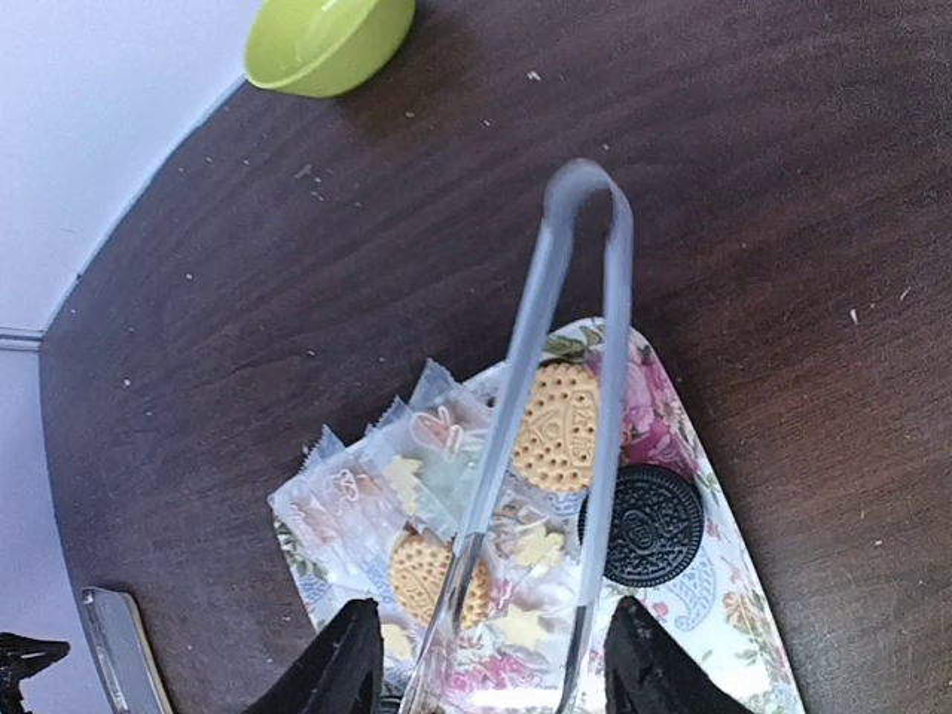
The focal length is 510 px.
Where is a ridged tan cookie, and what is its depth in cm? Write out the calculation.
Position in the image: (554, 454)
Edges: (549, 489), (563, 363)
Apparent span = √((563 - 549)² + (489 - 363)²) = 127 px
Real span ≈ 4.8 cm
Distance = focal length × real span / apparent span = 510 × 4.8 / 127 = 19.3 cm
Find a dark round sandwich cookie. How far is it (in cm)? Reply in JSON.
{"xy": [656, 536], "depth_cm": 16.5}
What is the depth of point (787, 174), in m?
0.163
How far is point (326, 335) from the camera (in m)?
0.259
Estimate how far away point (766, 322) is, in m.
0.166
